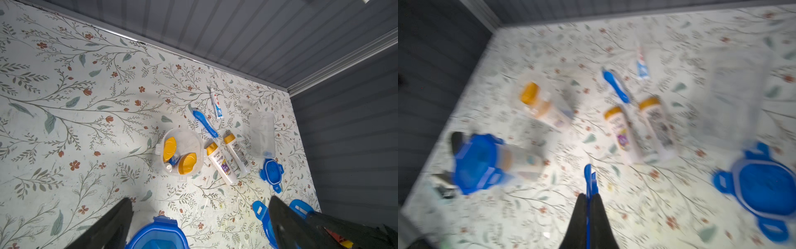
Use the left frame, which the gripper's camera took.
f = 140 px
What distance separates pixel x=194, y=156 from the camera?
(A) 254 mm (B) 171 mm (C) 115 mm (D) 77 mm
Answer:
A
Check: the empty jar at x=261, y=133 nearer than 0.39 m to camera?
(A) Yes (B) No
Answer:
B
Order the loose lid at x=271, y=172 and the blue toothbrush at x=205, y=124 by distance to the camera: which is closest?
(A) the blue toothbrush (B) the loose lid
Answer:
A
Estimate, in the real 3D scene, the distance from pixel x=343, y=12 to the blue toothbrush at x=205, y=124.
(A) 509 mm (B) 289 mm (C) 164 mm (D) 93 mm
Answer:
A
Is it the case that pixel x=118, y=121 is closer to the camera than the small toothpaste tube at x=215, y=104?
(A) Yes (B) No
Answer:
A
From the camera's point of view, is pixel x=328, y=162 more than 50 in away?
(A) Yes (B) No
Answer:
B
